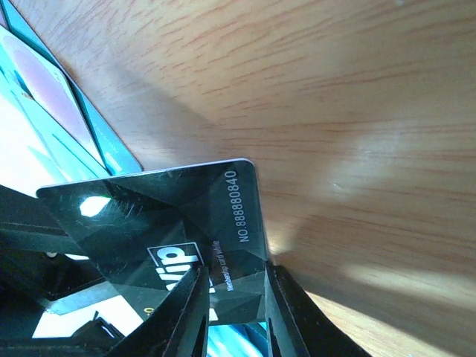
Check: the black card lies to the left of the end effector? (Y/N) Y
